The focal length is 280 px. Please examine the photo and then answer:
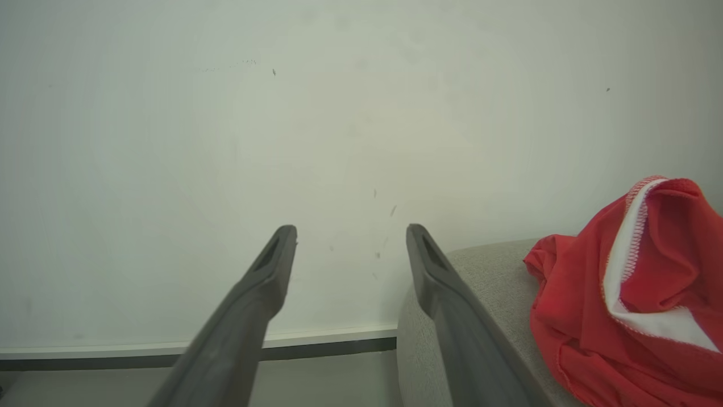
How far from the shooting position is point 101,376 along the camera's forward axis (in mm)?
539

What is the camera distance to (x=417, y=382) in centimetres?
29.2

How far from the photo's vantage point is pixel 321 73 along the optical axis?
1.388 ft

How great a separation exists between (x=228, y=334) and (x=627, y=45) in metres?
0.645

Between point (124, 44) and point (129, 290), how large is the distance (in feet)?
1.428

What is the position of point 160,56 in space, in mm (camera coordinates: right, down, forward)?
(-293, -215, 403)

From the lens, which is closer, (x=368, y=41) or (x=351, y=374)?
(x=368, y=41)

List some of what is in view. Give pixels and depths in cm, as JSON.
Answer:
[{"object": "pale wall", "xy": [224, 112], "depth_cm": 43.2}]

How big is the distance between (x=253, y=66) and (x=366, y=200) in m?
0.268

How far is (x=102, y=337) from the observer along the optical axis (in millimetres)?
543

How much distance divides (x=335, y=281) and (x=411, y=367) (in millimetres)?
247

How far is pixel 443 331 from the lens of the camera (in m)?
0.073

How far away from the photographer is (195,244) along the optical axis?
49.3cm

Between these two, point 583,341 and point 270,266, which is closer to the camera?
point 270,266

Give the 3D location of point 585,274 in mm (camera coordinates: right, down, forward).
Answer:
(156, 49, 182)

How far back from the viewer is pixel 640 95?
17.67 inches

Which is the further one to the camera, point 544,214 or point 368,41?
point 544,214

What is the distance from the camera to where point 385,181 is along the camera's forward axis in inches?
18.84
